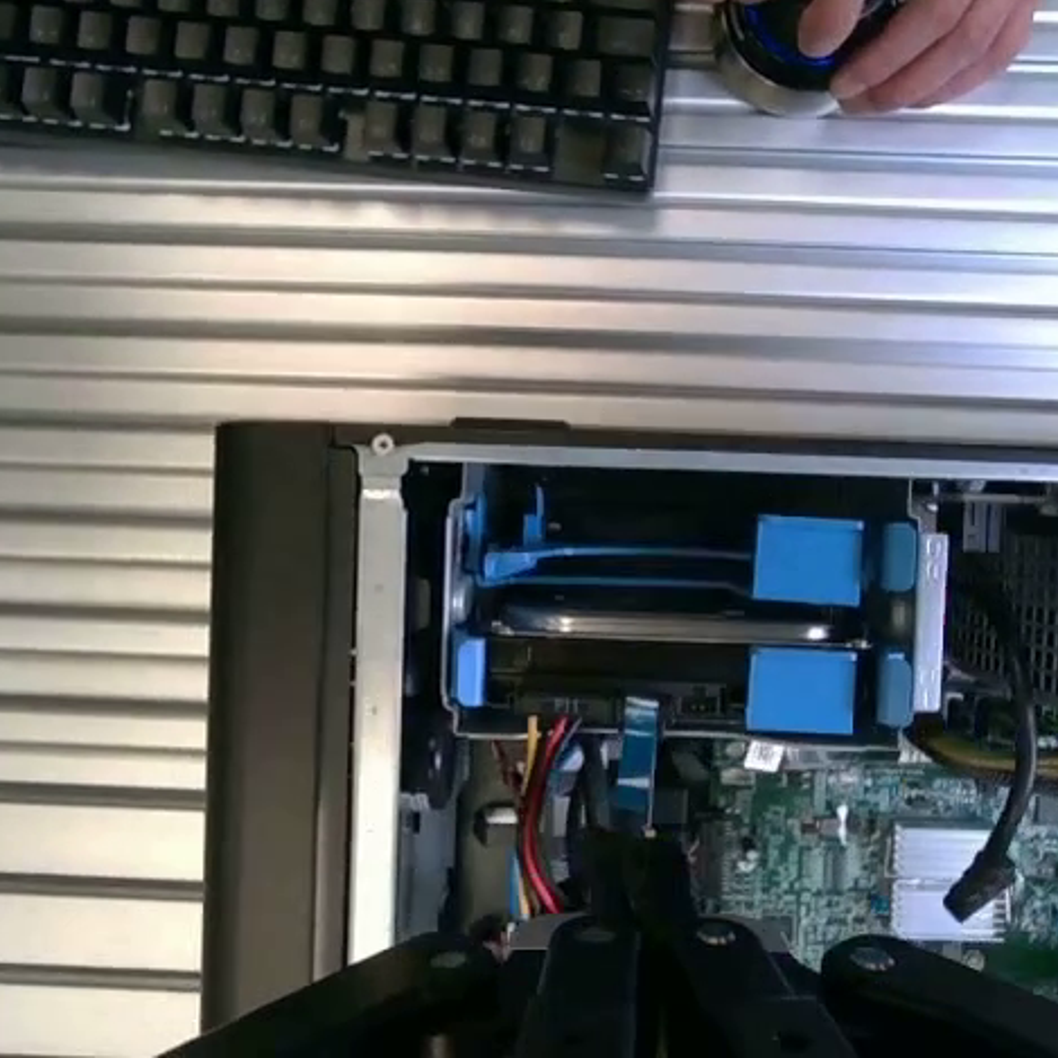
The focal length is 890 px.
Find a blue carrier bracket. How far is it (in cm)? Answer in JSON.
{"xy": [806, 560], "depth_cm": 21.7}
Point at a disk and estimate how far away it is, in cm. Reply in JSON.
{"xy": [666, 626], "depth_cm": 22.7}
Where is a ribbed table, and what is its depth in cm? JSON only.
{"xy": [68, 655], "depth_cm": 38.1}
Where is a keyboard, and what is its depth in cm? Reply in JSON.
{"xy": [251, 66], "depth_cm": 34.1}
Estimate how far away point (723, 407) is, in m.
0.376
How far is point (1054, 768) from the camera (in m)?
0.274
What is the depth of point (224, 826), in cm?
20.8
